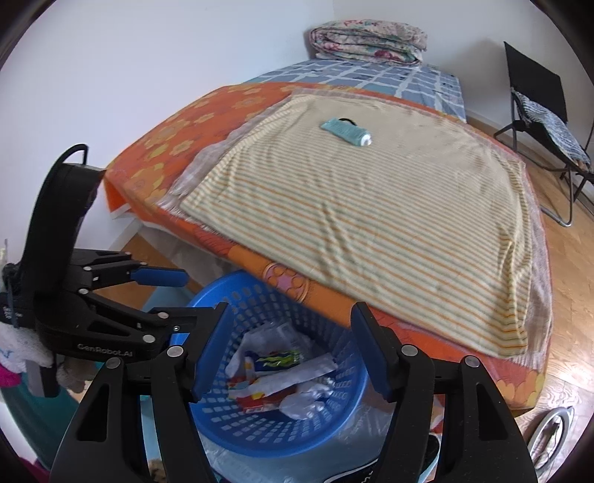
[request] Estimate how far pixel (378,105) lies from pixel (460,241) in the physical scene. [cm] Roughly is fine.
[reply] Roughly 39 cm in a straight line.
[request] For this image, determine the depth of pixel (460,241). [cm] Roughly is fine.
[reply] The depth is 23 cm.
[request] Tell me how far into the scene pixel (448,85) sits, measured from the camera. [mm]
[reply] The depth is 742 mm.
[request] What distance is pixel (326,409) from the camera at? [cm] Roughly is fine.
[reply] That's 28 cm.
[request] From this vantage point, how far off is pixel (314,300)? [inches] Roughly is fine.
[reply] The depth is 9 in.
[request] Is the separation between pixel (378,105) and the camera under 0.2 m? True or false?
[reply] False
